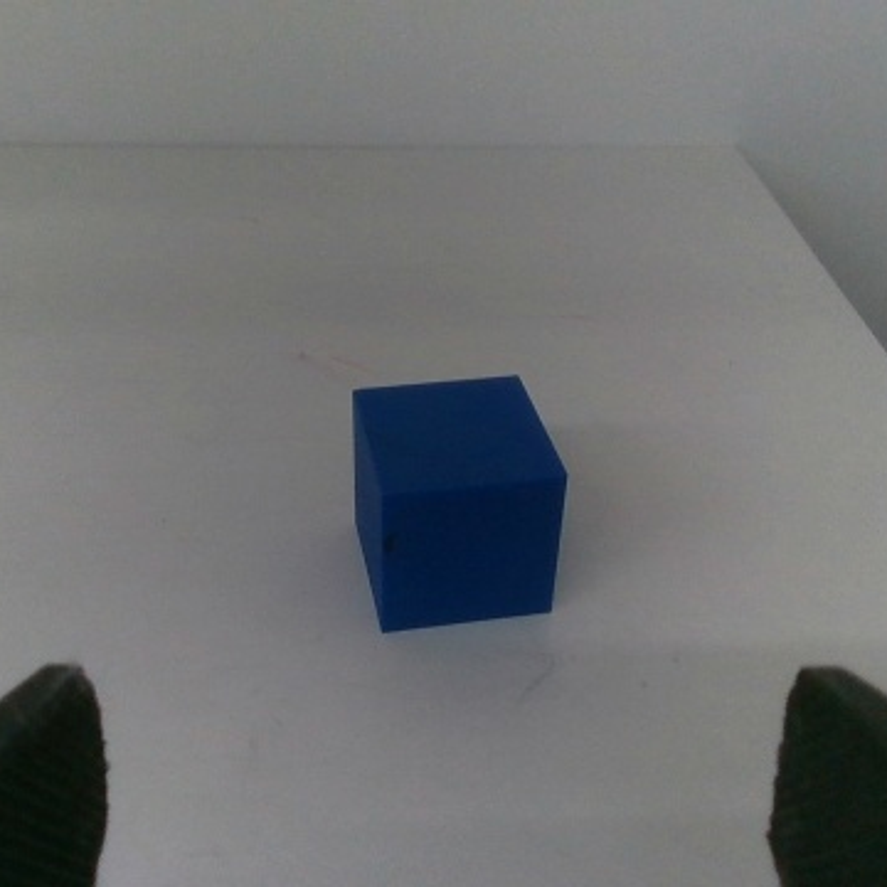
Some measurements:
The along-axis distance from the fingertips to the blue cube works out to 16.8 cm.
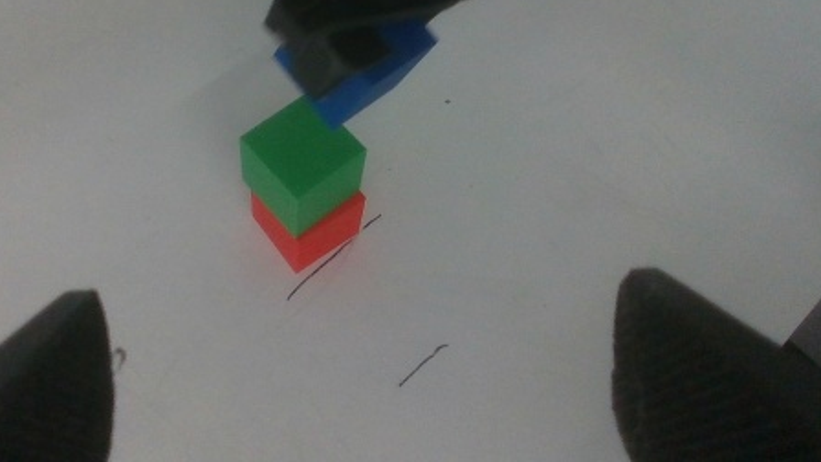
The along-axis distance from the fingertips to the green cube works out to 29.3 cm.
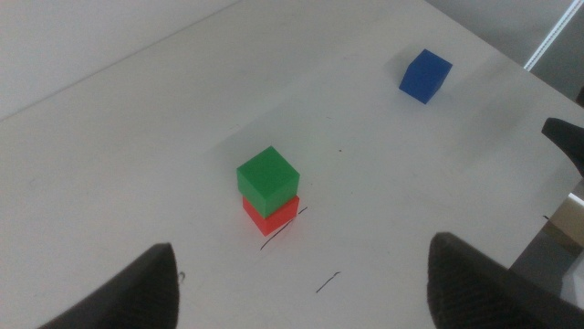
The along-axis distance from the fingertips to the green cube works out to 29.1 cm.
